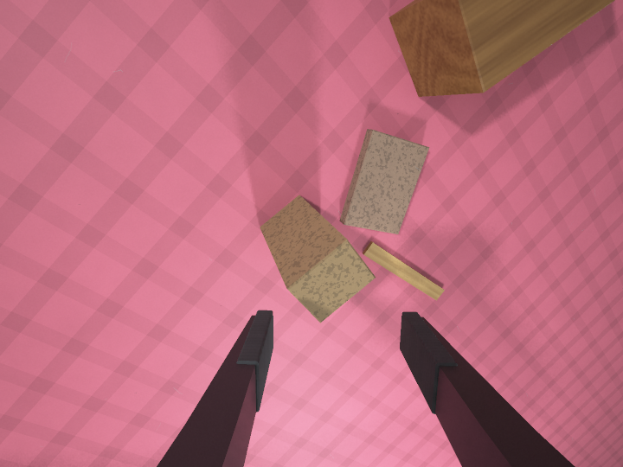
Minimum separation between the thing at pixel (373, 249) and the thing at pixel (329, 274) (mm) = 47
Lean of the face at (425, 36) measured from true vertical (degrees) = 0
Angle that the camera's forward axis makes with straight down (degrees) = 27
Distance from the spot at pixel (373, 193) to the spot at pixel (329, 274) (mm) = 103
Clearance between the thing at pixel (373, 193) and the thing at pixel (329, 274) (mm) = 15
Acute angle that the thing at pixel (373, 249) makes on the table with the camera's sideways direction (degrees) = 36
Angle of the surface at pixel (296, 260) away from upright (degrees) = 0
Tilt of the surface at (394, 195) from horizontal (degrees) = 0
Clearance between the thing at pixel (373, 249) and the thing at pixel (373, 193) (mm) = 12
